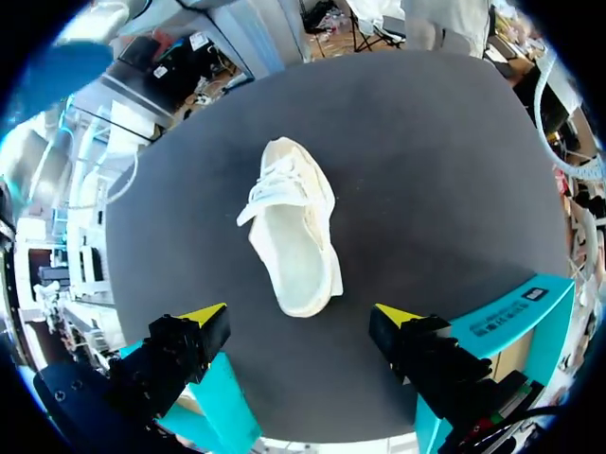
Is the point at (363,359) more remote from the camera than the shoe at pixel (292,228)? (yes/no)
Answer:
Yes.
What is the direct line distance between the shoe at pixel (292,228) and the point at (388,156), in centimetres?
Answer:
Straight-line distance, the shoe at pixel (292,228) to the point at (388,156): 22.4 centimetres.
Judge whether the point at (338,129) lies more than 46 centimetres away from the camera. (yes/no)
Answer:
No.
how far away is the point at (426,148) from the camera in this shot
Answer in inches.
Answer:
The distance between the lens and the point at (426,148) is 11.7 inches.
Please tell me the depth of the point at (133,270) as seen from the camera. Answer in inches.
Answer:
The camera sees the point at (133,270) at a depth of 19.2 inches.
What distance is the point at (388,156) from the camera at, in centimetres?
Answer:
Along the camera's viewing axis, the point at (388,156) is 31.7 centimetres out.
